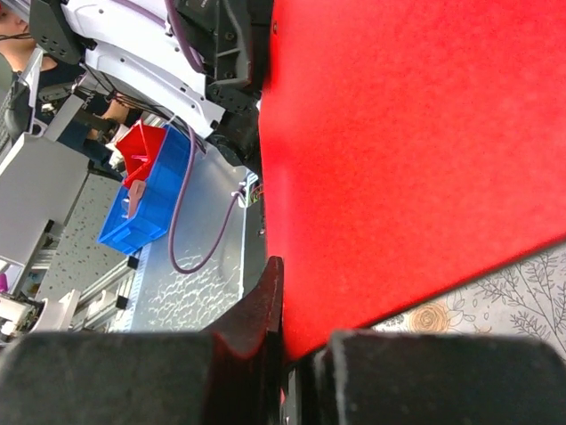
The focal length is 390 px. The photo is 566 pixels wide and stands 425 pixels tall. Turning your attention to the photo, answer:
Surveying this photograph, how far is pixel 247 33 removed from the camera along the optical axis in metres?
0.283

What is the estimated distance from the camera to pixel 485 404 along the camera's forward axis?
0.096ft

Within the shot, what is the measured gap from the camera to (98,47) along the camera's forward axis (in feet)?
1.671

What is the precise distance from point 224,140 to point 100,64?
0.635 feet

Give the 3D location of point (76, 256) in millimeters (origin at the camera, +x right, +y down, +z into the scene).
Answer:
(-1219, 258, 2287)

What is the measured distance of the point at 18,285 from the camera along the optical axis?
7.581 feet

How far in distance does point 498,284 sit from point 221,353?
36.3 centimetres

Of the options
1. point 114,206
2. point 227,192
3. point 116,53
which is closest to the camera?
point 116,53

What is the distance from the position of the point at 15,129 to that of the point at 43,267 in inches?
78.53

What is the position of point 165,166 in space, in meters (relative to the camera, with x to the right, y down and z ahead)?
(-0.289, -0.113, 0.950)

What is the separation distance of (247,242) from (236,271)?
51 millimetres

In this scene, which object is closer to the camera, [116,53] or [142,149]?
[116,53]

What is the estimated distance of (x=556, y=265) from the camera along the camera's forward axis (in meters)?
0.310

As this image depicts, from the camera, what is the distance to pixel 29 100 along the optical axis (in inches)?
27.46

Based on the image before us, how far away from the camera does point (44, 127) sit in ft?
2.527

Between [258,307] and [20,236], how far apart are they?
2613mm

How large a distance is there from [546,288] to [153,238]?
806 millimetres

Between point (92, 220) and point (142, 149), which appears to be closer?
point (142, 149)

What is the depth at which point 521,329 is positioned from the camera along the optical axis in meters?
0.306

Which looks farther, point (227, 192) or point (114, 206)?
point (114, 206)

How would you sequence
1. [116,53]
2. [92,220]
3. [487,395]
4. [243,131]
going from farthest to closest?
[92,220] → [243,131] → [116,53] → [487,395]

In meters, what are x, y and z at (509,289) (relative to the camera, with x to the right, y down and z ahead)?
(0.196, 0.066, 0.326)

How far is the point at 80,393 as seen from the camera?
0.101 feet
